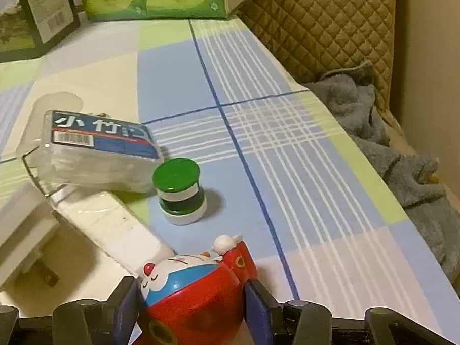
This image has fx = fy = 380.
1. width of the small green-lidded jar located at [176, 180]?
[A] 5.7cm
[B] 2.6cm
B
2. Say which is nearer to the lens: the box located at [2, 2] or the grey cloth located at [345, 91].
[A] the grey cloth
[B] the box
B
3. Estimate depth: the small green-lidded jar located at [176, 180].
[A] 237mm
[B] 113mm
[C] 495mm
A
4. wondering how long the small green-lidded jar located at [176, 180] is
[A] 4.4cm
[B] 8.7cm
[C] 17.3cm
A
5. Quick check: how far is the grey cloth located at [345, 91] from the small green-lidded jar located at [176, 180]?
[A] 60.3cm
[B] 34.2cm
A
